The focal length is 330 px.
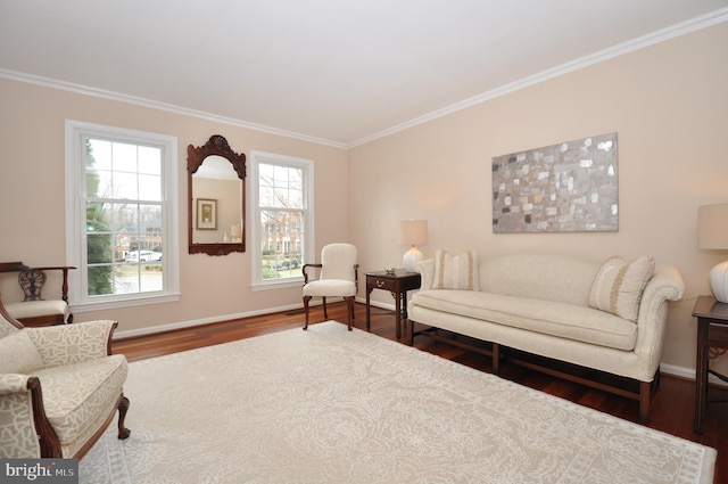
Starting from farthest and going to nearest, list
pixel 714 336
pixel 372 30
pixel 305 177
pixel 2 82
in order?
pixel 305 177, pixel 2 82, pixel 372 30, pixel 714 336

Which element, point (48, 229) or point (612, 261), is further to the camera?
point (48, 229)

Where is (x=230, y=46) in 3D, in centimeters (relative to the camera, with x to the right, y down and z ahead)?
(-112, -164, 276)

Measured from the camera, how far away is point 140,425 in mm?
1970

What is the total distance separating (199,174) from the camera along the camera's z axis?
13.9ft

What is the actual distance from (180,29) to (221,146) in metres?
1.92

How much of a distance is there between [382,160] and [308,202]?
1352 millimetres

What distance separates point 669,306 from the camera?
2.64 metres

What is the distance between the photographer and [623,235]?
282 cm

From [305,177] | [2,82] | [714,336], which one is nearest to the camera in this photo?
[714,336]

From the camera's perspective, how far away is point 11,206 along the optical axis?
10.3 feet

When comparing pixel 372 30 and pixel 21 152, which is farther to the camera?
pixel 21 152

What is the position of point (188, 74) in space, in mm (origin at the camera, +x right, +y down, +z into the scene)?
(-1722, -1639, 3223)

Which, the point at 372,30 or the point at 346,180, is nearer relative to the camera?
the point at 372,30

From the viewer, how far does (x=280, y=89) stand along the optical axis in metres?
3.57

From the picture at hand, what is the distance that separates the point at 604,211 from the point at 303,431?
9.84 feet

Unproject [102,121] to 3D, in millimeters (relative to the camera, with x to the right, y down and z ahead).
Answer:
(-2844, -1313, 3582)

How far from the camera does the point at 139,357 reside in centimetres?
311

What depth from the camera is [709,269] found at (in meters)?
2.45

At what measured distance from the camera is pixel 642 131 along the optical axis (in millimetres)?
2719

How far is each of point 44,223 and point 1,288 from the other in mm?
688

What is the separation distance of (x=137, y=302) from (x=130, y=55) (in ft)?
8.44

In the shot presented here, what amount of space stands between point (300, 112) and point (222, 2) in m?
1.98
